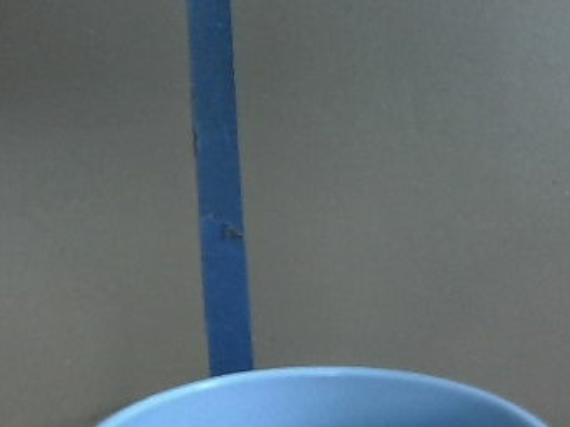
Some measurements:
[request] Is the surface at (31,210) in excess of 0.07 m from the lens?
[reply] yes
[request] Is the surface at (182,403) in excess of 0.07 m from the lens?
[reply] yes
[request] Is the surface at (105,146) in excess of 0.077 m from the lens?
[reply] yes
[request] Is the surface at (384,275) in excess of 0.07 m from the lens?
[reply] yes
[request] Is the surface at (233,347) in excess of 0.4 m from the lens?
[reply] no
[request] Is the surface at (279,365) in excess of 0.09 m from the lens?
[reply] yes
